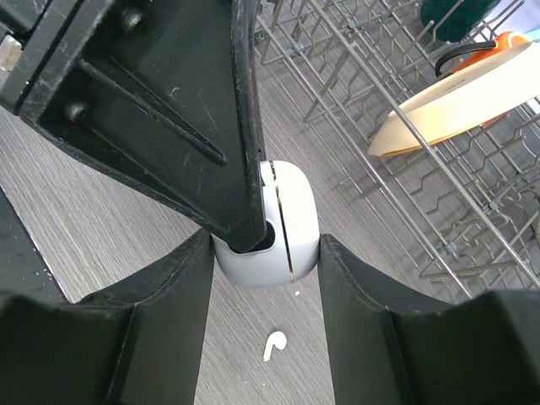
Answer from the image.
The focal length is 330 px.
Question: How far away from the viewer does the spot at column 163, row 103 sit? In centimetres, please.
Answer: About 9.9 centimetres from the camera.

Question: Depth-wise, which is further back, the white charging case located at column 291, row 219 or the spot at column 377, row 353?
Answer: The white charging case located at column 291, row 219 is more distant.

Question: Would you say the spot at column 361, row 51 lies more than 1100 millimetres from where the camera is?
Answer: no

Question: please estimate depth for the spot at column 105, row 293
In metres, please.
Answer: 0.079 metres or so.

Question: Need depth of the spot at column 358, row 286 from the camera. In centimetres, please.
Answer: About 8.5 centimetres from the camera.

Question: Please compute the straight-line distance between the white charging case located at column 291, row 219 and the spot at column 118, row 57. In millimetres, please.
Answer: About 78 millimetres.

